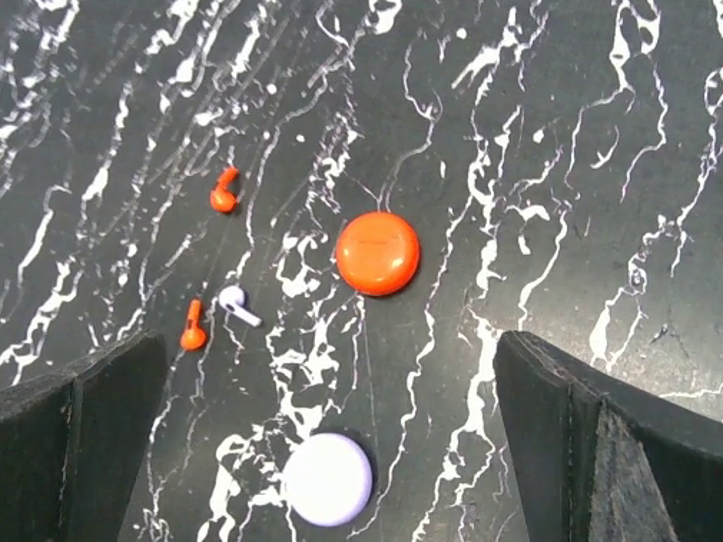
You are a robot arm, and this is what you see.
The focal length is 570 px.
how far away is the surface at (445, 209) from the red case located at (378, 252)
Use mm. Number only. 52
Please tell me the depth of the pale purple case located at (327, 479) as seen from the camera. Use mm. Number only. 303
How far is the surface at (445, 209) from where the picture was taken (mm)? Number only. 341
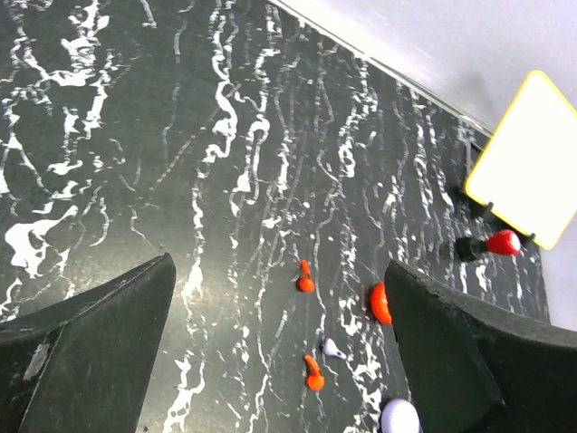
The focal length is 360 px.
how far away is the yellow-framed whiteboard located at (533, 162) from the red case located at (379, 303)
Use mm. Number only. 401
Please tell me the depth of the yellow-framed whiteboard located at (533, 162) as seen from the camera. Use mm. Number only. 593
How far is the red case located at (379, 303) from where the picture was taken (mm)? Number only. 410
